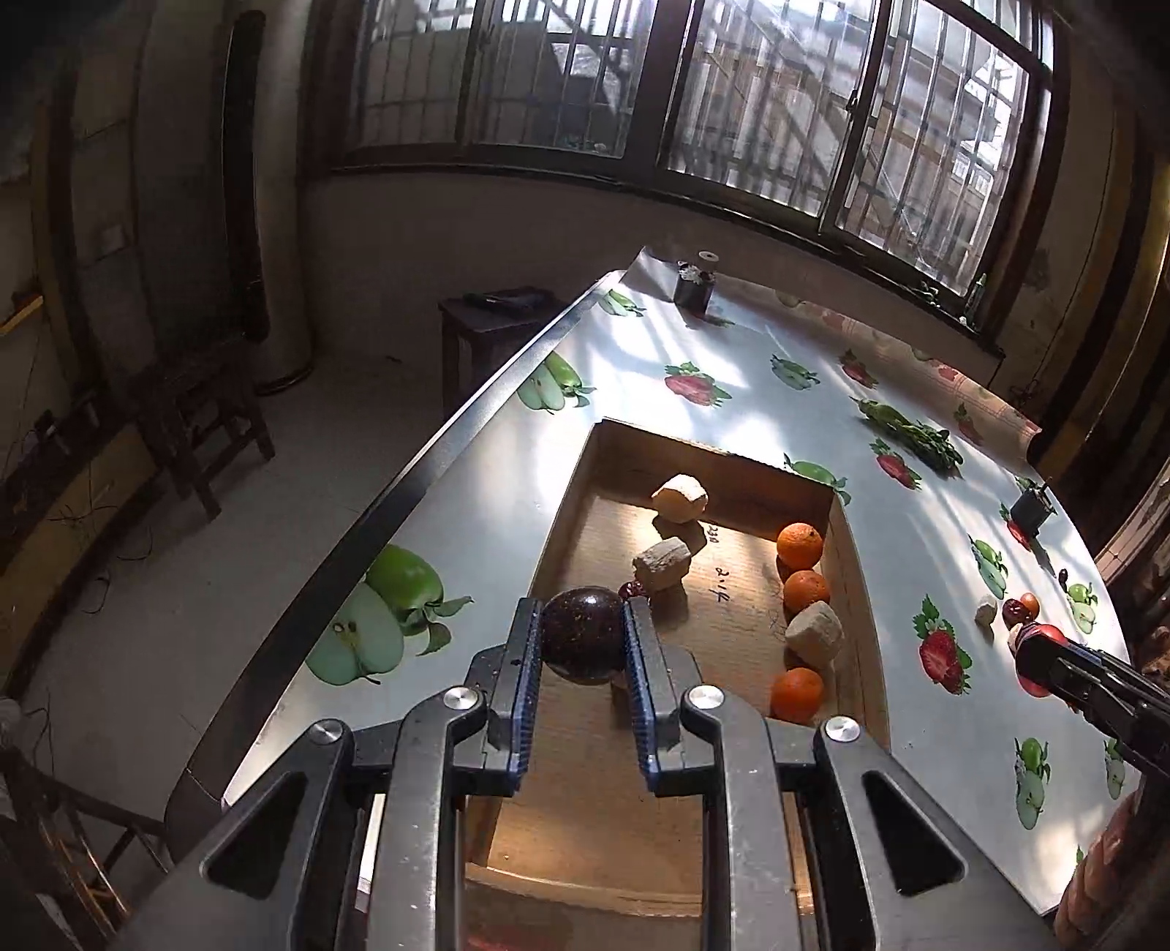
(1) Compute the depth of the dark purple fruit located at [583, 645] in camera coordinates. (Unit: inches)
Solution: It's roughly 4.2 inches from the lens.
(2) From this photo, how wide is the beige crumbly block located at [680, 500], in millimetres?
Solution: 34 millimetres, roughly.
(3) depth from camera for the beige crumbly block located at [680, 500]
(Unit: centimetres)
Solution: Close to 29.9 centimetres.
